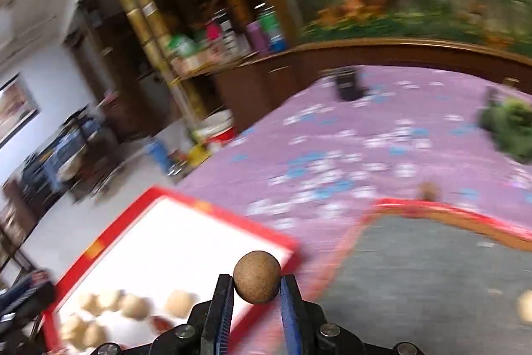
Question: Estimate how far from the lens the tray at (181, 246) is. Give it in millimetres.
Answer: The tray at (181, 246) sits about 294 mm away.

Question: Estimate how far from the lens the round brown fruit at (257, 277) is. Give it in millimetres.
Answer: The round brown fruit at (257, 277) sits about 113 mm away.

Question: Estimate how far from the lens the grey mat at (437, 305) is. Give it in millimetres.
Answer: The grey mat at (437, 305) sits about 152 mm away.

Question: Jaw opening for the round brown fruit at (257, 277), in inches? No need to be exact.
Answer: 1 in

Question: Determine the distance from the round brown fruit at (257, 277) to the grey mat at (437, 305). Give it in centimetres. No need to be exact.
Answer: Around 15 cm, point to point.

